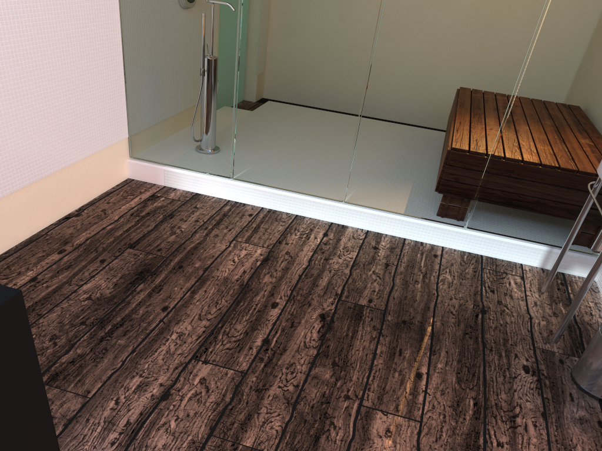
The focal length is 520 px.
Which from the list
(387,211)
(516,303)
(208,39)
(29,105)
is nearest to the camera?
(29,105)

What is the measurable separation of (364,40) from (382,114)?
37 cm

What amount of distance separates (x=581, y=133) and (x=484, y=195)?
1.70 feet

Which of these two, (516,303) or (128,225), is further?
(128,225)

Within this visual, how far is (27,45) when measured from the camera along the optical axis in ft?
7.27

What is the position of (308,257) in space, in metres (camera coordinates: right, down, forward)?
(0.04, 0.06, 2.64)

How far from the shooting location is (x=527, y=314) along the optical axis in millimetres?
2411

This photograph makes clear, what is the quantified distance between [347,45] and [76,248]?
1630mm

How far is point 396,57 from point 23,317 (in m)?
2.10

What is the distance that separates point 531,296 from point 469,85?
1.06 m

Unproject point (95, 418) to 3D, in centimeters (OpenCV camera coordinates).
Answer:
(-65, 55, 166)

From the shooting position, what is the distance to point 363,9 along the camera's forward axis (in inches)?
95.8

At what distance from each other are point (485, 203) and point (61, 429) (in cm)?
219

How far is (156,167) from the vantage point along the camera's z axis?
3155 millimetres

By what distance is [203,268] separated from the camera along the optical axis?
2.46m

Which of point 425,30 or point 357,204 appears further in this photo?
point 357,204

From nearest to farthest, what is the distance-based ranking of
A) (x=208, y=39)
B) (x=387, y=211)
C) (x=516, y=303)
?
(x=516, y=303)
(x=208, y=39)
(x=387, y=211)

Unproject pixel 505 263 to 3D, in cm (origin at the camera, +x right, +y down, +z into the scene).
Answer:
(110, 10, 280)

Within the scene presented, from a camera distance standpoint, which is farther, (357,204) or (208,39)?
(357,204)

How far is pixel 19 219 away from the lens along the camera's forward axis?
243cm

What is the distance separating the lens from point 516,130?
2.50 meters

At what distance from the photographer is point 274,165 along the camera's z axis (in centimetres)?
296

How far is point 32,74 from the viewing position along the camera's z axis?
228cm
